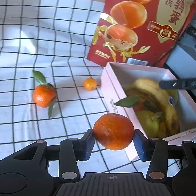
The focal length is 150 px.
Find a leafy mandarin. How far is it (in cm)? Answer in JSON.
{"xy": [44, 95], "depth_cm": 24.2}
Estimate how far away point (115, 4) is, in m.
0.305
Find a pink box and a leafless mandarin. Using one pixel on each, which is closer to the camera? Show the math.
Pink box: at (110, 92), depth ≈ 30.4 cm
Leafless mandarin: at (113, 131), depth ≈ 12.7 cm
Depths: 12.7 < 30.4
Answer: leafless mandarin
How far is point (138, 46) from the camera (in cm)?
38.0
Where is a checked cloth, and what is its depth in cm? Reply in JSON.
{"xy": [3, 45], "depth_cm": 26.9}
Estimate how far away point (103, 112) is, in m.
0.305
